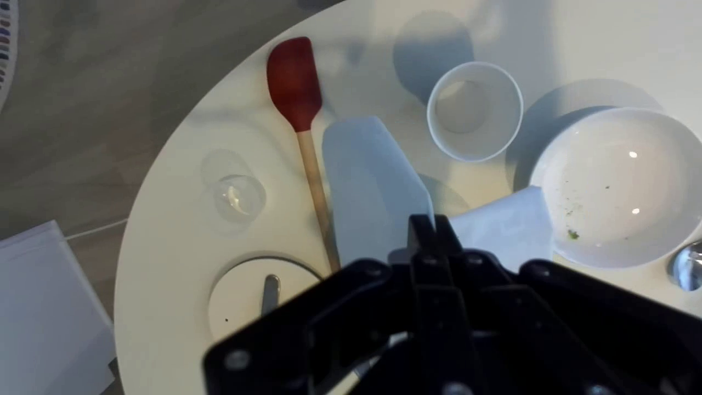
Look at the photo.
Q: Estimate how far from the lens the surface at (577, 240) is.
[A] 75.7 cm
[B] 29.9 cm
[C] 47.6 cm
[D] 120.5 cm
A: [C]
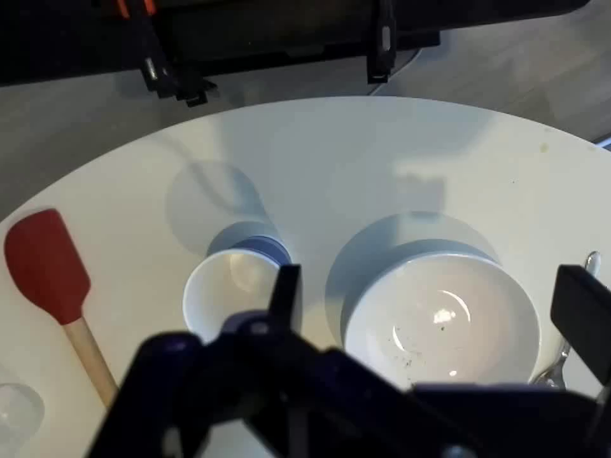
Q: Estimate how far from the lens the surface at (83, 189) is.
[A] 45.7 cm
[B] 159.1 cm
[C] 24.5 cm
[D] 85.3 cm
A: [A]
